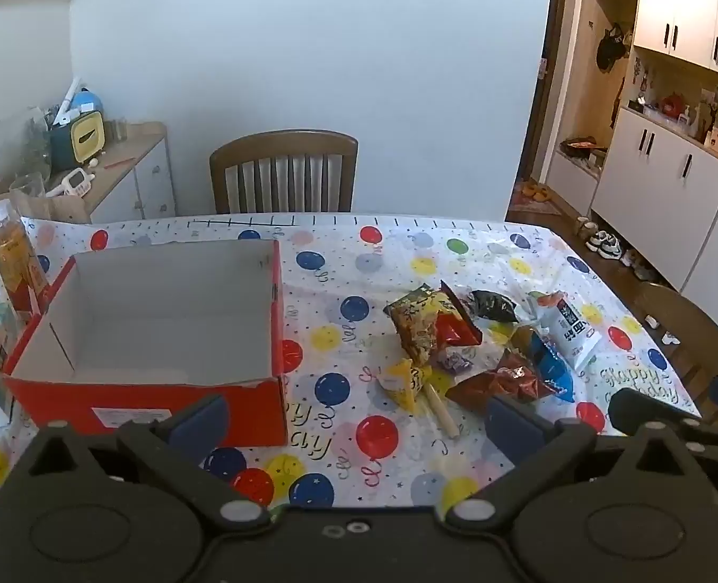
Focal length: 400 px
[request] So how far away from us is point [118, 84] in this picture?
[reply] approximately 999 mm
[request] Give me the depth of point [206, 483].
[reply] approximately 65 mm
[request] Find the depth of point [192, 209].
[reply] approximately 1328 mm
